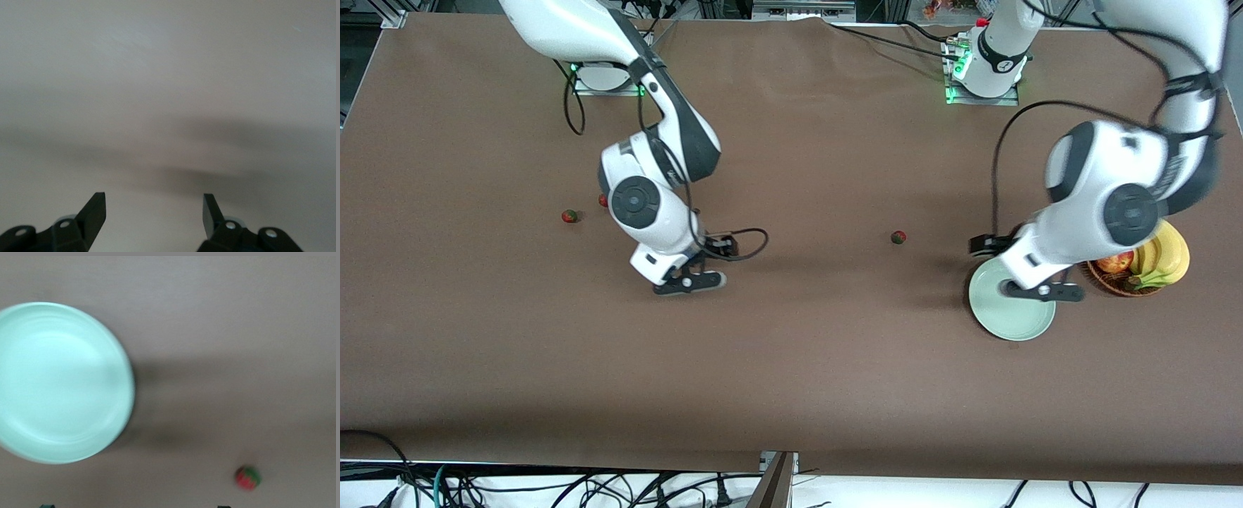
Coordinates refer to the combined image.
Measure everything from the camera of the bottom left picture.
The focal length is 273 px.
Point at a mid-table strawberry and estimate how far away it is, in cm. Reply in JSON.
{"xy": [247, 478], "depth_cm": 37.6}
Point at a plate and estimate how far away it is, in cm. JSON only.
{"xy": [50, 381], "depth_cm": 34.3}
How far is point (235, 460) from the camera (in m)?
0.383
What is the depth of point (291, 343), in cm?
33.7
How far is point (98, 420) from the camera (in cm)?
35.4
